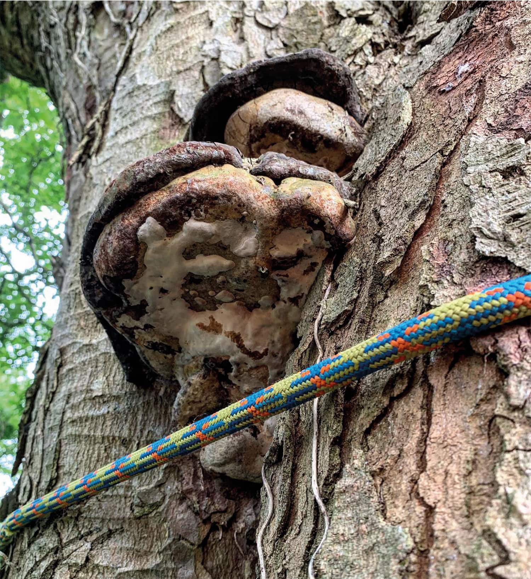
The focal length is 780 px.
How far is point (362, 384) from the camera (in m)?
0.388
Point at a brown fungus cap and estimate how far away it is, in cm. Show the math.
Position in the image: (210, 263)
Edges: (113, 344), (324, 170)
Size in the image = sqrt((324 - 113)**2 + (344 - 170)**2) = 273 px
True size ~ 15.5 cm
Distance = focal length * true size / size in the image = 780 * 15.5 / 273 = 44.3 cm
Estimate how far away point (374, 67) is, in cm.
59.2
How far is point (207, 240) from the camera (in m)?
0.429
